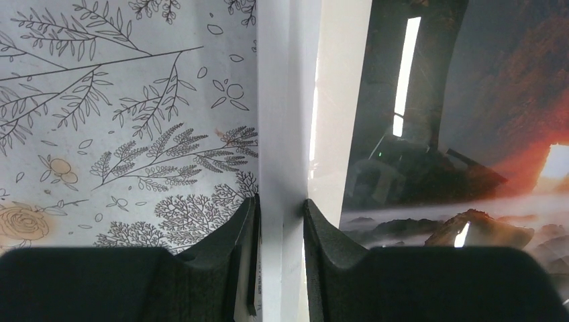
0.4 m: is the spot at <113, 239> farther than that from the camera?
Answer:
no
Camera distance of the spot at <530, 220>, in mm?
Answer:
around 196 mm
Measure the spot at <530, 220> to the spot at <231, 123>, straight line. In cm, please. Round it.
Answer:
around 21 cm
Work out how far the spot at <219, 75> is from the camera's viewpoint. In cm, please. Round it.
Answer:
around 14 cm
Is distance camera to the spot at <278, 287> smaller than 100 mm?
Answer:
no
